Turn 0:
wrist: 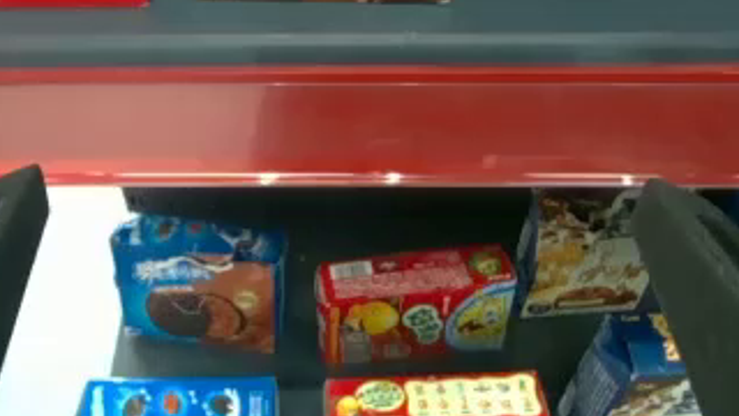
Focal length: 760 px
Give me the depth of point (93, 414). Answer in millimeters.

491 millimetres.

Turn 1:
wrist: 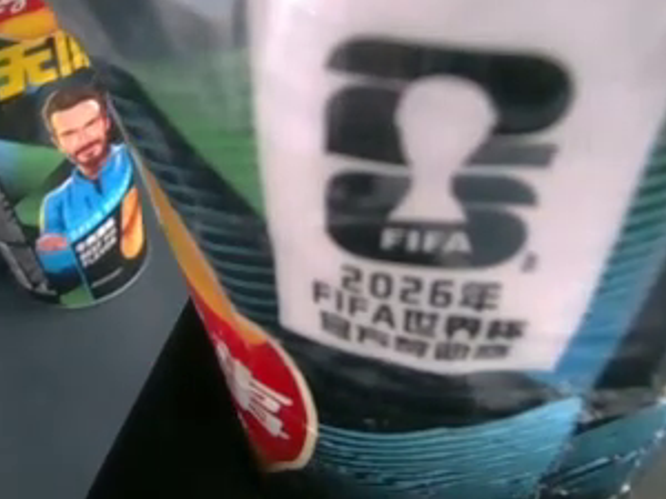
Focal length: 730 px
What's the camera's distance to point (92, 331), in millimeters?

343 millimetres.

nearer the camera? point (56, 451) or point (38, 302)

Point (56, 451).

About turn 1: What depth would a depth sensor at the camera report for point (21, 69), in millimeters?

264 millimetres.

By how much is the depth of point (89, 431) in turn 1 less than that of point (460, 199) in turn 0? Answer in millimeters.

352 millimetres.

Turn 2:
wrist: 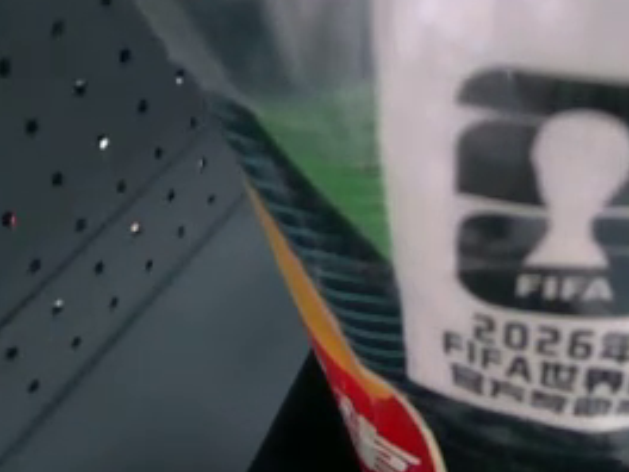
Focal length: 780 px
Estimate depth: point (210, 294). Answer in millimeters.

392 millimetres.

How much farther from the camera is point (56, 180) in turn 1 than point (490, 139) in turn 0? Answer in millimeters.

42 millimetres.

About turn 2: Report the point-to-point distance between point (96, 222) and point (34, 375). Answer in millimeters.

66 millimetres.

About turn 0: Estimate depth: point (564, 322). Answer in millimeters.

678 millimetres.

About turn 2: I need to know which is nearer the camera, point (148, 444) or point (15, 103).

Point (15, 103).

